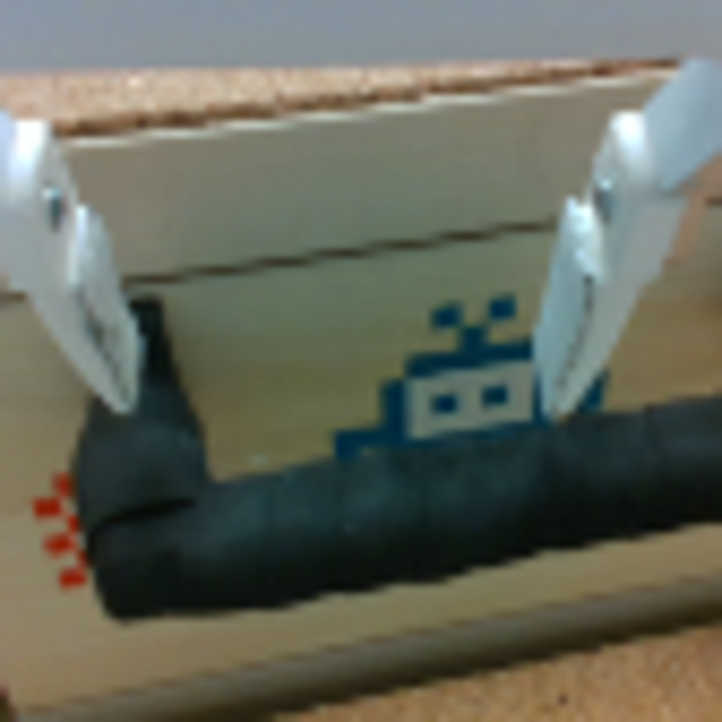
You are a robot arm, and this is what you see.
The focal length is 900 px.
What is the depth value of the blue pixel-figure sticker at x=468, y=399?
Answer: about 11.0 inches
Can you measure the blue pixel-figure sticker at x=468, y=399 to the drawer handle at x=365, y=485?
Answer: about 3.5 inches
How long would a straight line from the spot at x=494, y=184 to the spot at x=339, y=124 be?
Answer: about 1.8 inches
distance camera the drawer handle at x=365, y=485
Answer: about 7.8 inches
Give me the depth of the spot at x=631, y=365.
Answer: about 11.2 inches
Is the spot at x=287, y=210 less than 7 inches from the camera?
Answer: nope
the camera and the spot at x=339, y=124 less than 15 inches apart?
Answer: yep
